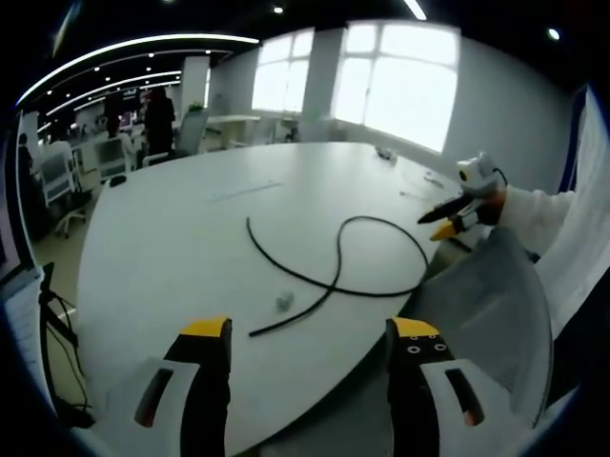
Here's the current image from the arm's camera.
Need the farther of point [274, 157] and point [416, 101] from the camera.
Point [416, 101].

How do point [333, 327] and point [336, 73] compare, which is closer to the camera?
Point [333, 327].

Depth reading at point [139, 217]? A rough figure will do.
44 cm.

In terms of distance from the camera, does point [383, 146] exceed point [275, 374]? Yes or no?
Yes.

